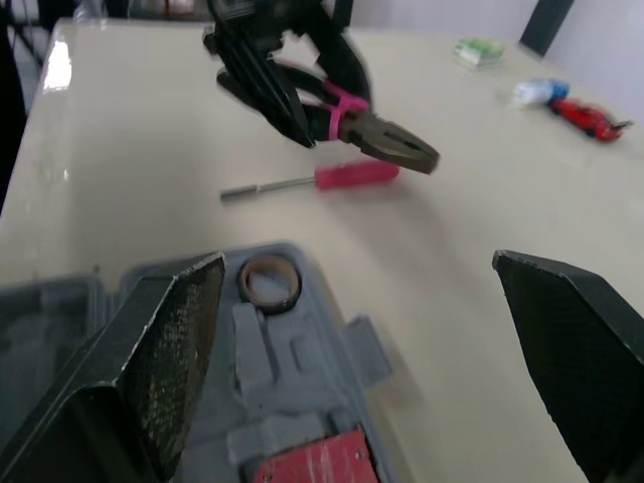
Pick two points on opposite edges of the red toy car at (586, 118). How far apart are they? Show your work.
True size ≈ 10.0 cm
Edges: (548, 103), (621, 133)
Apparent size = √((621 − 548)² + (133 − 103)²) = 79 px
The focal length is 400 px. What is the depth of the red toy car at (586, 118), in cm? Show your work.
Depth = focal length × true size ÷ apparent size = 400 × 10.0 ÷ 79 = 50.6 cm
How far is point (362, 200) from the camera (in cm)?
34.9
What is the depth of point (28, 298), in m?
0.23
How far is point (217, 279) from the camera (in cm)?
9.6
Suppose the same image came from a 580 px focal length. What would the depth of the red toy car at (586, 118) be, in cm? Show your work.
Depth = focal length × true size ÷ apparent size = 580 × 10.0 ÷ 79 = 73.4 cm
